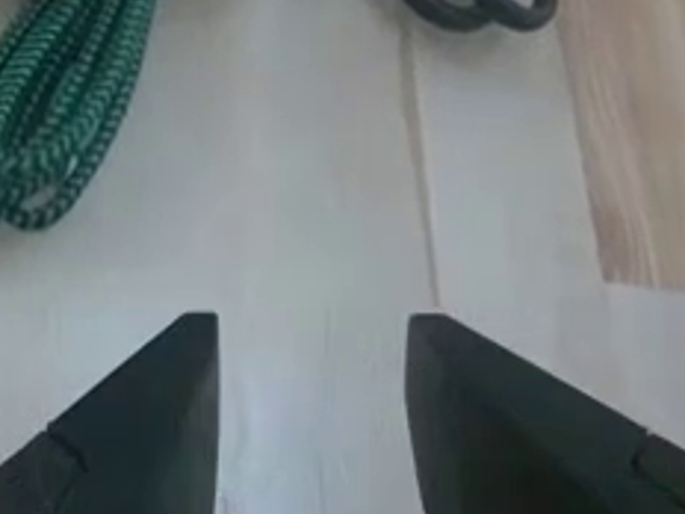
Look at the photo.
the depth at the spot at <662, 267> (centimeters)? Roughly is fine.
Around 23 cm.

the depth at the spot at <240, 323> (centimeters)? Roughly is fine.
Around 18 cm.

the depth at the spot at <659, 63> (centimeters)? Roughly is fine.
Around 26 cm.

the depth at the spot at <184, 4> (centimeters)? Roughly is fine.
Around 20 cm.

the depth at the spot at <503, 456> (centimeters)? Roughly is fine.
Around 8 cm.

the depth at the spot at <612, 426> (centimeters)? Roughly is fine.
Around 8 cm.

